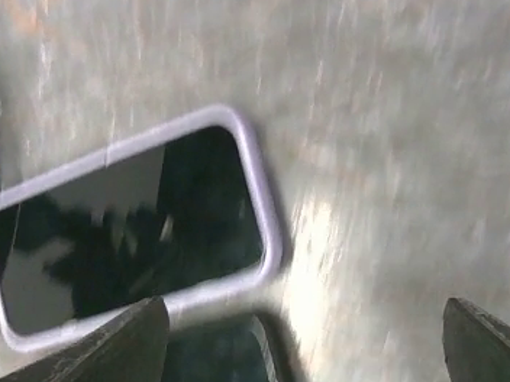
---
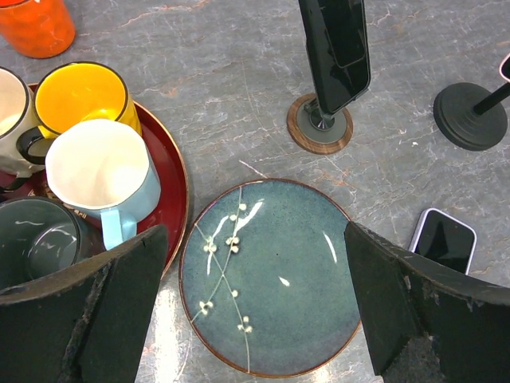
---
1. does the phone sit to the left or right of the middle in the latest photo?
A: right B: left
A
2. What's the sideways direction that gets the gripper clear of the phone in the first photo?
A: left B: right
B
